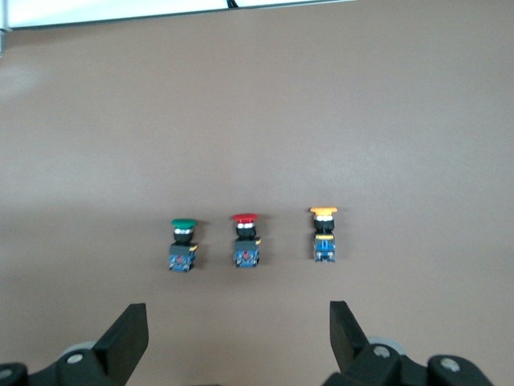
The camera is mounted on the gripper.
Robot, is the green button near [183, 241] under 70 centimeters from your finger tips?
yes
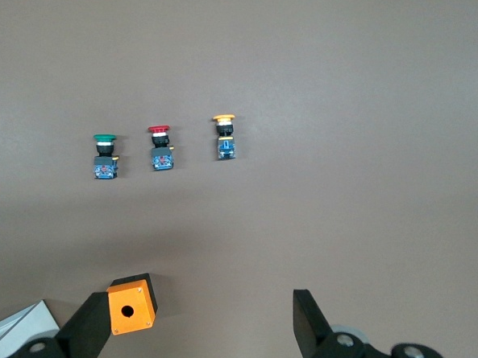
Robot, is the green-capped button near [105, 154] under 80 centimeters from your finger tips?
yes
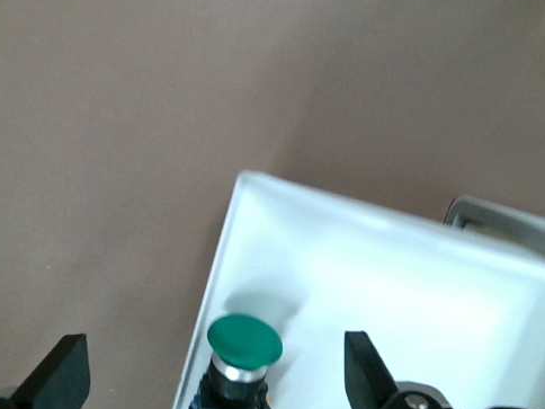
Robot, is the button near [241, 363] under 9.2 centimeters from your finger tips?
yes
